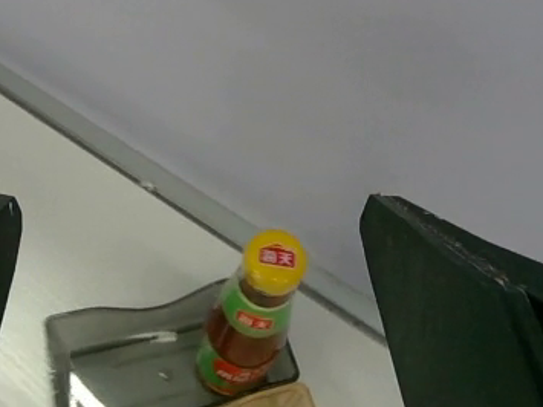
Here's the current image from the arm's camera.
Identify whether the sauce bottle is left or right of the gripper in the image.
right
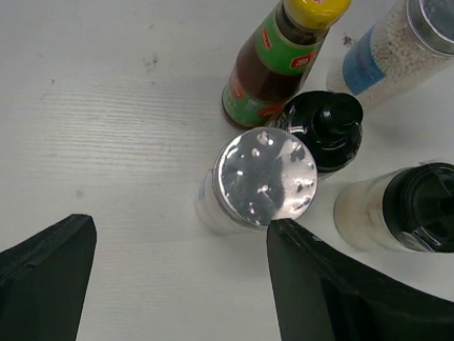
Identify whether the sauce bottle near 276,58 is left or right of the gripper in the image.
right
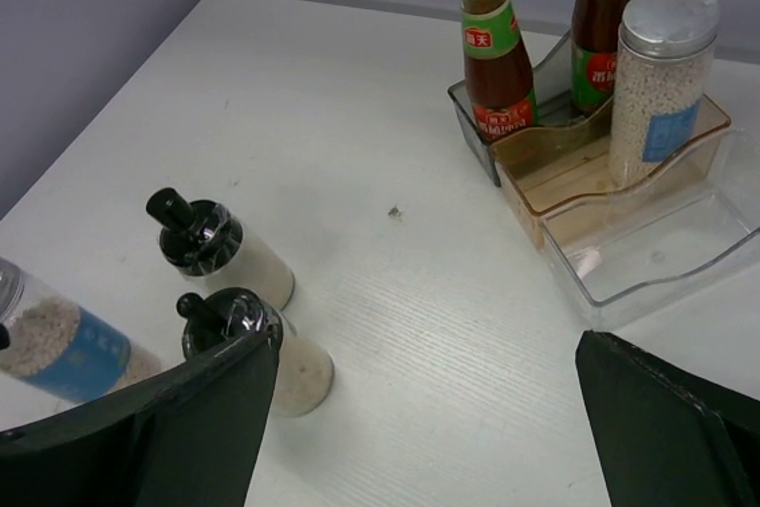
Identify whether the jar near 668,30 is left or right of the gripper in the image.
right
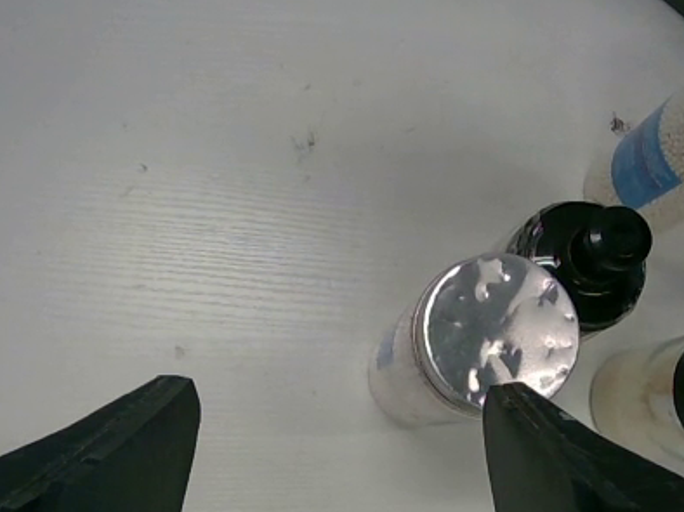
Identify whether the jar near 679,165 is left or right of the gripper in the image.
right
